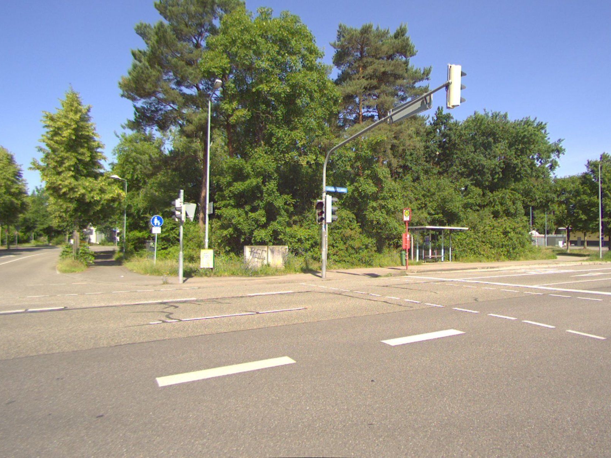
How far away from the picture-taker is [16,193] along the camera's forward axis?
49.7m

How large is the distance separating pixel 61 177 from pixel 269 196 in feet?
44.1

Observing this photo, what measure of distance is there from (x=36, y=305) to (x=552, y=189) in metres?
52.6

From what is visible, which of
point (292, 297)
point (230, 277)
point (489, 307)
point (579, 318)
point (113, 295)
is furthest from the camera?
point (230, 277)

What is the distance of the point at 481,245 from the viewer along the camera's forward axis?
92.4 feet

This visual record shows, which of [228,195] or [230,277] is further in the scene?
[228,195]

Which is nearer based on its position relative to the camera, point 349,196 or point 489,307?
point 489,307

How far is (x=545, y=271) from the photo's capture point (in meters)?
16.9

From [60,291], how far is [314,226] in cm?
1474

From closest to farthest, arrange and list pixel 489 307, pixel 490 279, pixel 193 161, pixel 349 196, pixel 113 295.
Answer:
pixel 489 307 → pixel 113 295 → pixel 490 279 → pixel 349 196 → pixel 193 161

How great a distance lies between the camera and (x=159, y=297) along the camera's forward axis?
9647mm

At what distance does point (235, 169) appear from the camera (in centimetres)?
2142

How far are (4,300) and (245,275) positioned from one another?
874 cm

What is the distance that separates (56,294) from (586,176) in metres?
44.9

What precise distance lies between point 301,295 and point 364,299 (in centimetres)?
170

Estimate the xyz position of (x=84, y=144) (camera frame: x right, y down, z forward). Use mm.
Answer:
(-14796, -5424, 25577)

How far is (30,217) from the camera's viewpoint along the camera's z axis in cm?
7556

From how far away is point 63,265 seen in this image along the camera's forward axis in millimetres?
20486

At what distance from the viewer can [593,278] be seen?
1329 cm

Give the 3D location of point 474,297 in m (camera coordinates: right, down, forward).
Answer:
(4.07, 1.57, 8.94)

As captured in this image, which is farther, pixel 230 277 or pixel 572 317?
pixel 230 277

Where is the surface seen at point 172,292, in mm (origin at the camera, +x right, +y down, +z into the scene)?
(-3851, 1766, 10997)

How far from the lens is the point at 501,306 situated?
7.64m
